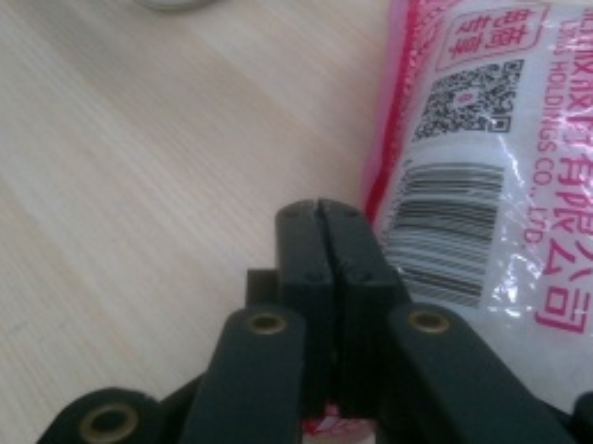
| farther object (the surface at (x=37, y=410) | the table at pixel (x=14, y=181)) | the table at pixel (x=14, y=181) |
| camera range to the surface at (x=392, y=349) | 7.0 centimeters |
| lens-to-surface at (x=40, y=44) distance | 16.7 centimeters |
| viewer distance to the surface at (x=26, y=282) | 13.0 centimeters |
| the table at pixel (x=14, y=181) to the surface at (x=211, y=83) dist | 6.8 centimeters |
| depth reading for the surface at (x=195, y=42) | 17.1 centimeters |
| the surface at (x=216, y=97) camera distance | 16.1 centimeters |
